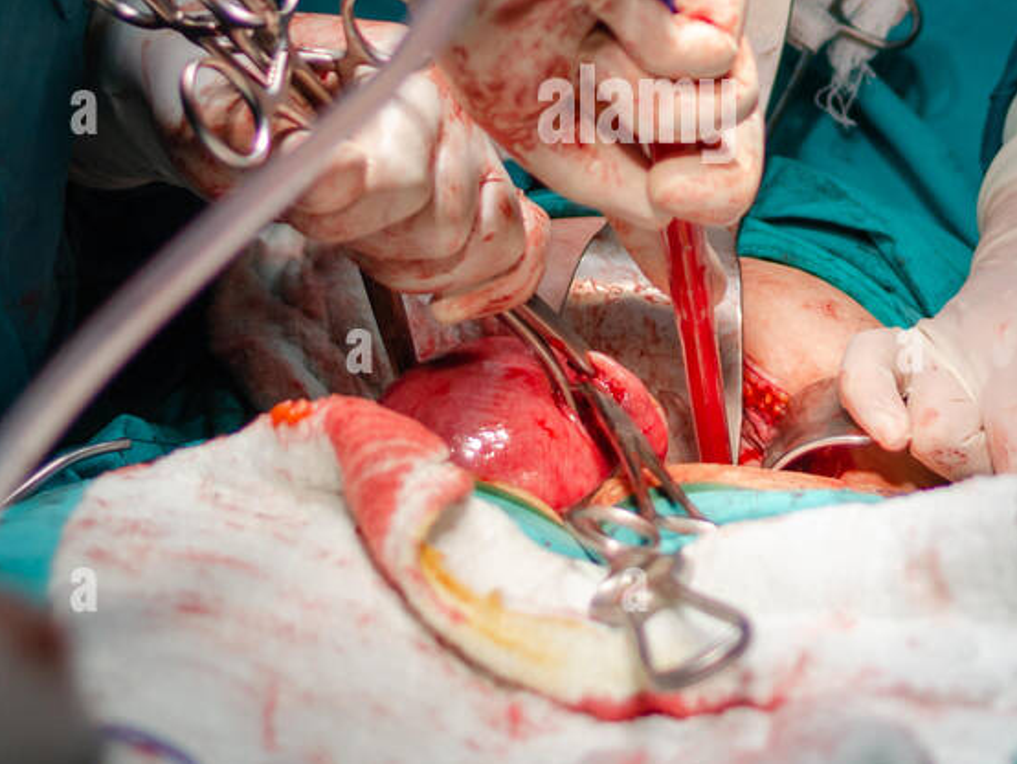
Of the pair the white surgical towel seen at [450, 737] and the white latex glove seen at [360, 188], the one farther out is the white latex glove.
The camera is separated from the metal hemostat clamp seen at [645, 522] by 71.7 cm.
